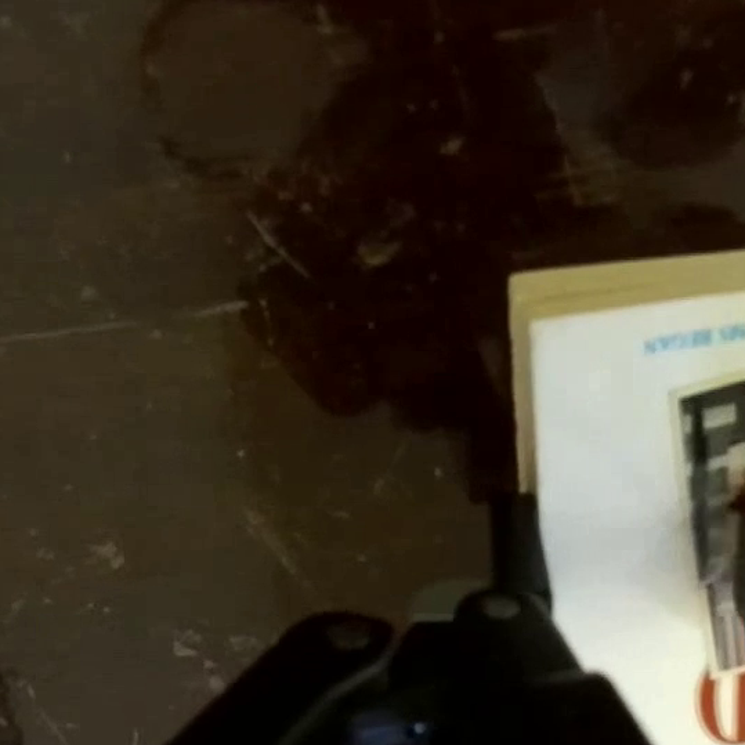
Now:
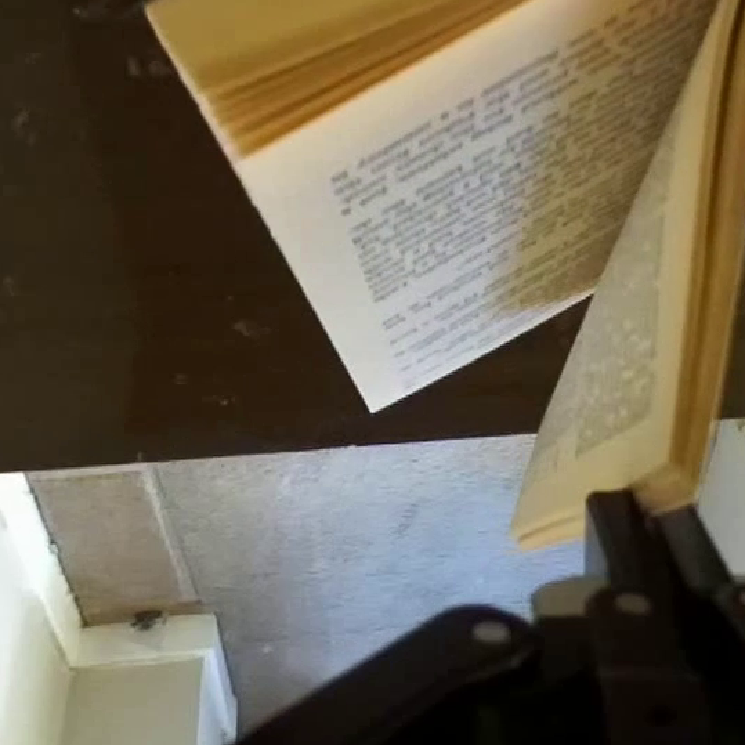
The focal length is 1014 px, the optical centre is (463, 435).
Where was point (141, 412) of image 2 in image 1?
out of view
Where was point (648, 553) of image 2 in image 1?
on the gripper
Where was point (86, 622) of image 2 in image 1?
out of view
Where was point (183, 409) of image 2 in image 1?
out of view
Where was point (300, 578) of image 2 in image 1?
out of view
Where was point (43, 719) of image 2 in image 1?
out of view
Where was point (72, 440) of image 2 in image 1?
out of view
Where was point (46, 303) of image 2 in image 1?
out of view
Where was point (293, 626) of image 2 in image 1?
out of view
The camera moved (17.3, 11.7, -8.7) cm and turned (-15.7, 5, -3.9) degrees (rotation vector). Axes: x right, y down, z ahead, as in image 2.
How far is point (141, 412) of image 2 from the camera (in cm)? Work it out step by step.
Same point in image 1: out of view, so can't triangulate
Depth by eye ≈ 40.5 cm
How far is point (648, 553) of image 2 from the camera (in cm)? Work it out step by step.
Same point in image 1: it moves with the camera, so can't triangulate
Depth by eye ≈ 14.4 cm
